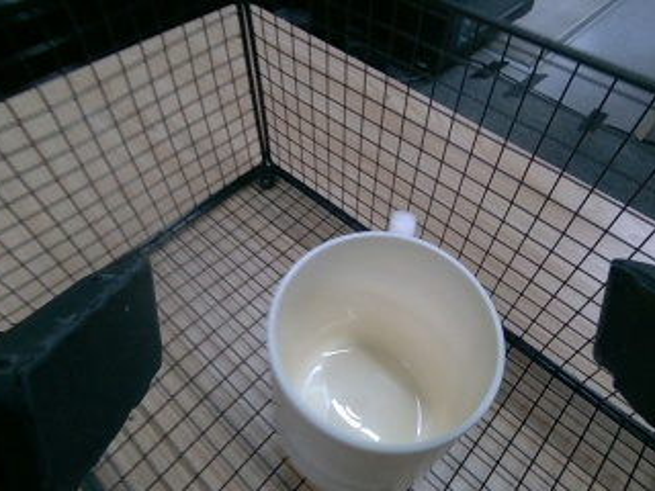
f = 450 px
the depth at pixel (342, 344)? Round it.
Roughly 23 cm from the viewpoint.
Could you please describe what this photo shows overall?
A pale mug stands inside a black wire mesh basket, seen from above at an angle. Dark gripper fingers come into view on the left and right edges. Light wood-grain surfaces are visible through the mesh, with a dark area and some equipment in the background.
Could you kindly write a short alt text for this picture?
A white mug in a black wire basket between two dark gripper fingers.
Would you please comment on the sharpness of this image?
Slightly soft, but clear enough.
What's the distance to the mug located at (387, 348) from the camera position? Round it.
Somewhere near 23 cm.
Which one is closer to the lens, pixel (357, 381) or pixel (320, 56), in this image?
That's pixel (357, 381).
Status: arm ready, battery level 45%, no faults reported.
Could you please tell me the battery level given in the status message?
The battery level is 45%.
